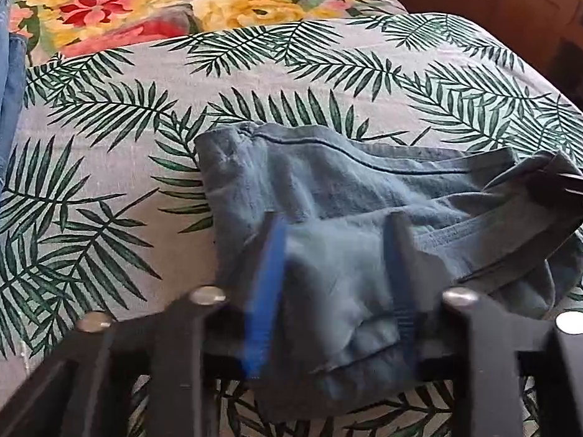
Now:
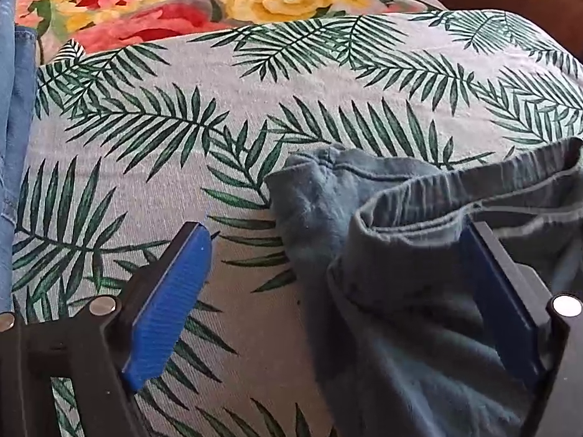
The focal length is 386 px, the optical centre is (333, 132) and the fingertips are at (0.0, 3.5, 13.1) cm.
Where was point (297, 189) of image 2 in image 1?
[216, 145]
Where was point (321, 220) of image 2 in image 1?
[233, 169]
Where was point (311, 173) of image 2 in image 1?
[228, 134]
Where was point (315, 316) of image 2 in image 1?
[226, 255]
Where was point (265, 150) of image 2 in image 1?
[203, 128]
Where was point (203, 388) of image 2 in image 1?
[132, 305]
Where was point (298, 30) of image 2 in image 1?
[244, 35]
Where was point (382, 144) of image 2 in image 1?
[302, 124]
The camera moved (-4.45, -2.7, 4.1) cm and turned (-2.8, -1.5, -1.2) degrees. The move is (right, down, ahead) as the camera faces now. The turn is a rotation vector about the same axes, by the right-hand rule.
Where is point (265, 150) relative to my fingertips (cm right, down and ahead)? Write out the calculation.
In image 1: (203, 128)
Lens distortion: too large to triangulate
Depth by eye ≈ 21.6 cm
Right of the camera = (x − centre x) × depth ÷ focal length = (265 − 333) × 21.6 ÷ 386 = -3.8 cm
Down from the camera = (y − centre y) × depth ÷ focal length = (150 − 132) × 21.6 ÷ 386 = 1.0 cm
From the fingertips = (right, down, depth) − fingertips = (-3.8, 1.0, 21.6) − (0.0, 3.5, 13.1) = (-3.8, -2.5, 8.5) cm
Between the fingers? no
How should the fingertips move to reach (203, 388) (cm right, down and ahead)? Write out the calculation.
In image 1: (132, 305)
Lens distortion: too large to triangulate
Depth by eye ≈ 12.3 cm
Right of the camera ≈ -5.2 cm
Down from the camera ≈ 10.3 cm
From the fingertips = (right, down, depth) − fingertips = (-5.2, 10.3, 12.3) − (0.0, 3.5, 13.1) = (-5.2, 6.8, -0.8) cm
Between the fingers? no
